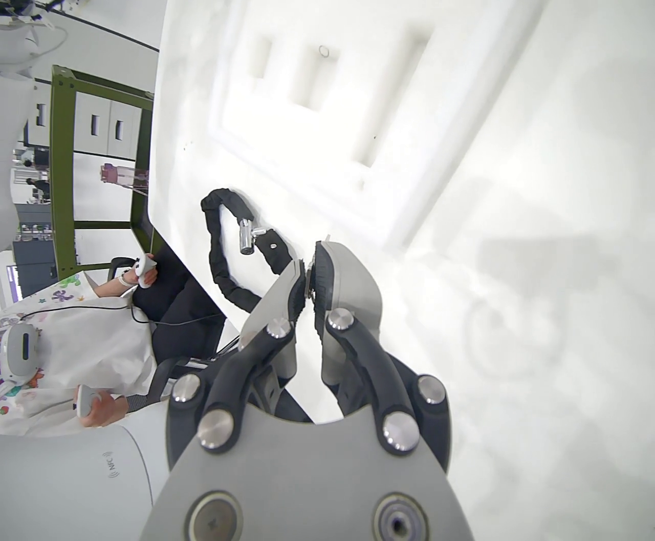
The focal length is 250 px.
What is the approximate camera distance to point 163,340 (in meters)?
0.745

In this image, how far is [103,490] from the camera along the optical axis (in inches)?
10.90

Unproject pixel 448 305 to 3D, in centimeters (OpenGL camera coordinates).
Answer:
(11.2, -3.6, -20.2)

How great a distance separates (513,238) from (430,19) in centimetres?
16.2

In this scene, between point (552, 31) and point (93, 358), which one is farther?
point (93, 358)

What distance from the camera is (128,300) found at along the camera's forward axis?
2.792 feet

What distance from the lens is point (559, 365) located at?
15.6cm

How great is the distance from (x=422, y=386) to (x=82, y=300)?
107.1 centimetres

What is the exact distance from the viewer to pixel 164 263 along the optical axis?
0.781m

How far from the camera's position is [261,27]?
24.8 cm

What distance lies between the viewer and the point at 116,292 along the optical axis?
0.846 metres

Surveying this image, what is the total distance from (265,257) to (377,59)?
0.224 m

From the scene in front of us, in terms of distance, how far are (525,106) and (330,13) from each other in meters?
0.177

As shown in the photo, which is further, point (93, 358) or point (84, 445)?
point (93, 358)

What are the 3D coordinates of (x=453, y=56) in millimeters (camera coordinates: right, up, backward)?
(88, 132, -144)

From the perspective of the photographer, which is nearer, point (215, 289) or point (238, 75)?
point (238, 75)

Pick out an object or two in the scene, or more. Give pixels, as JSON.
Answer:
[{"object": "small ring", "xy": [323, 50]}]

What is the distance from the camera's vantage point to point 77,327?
689mm
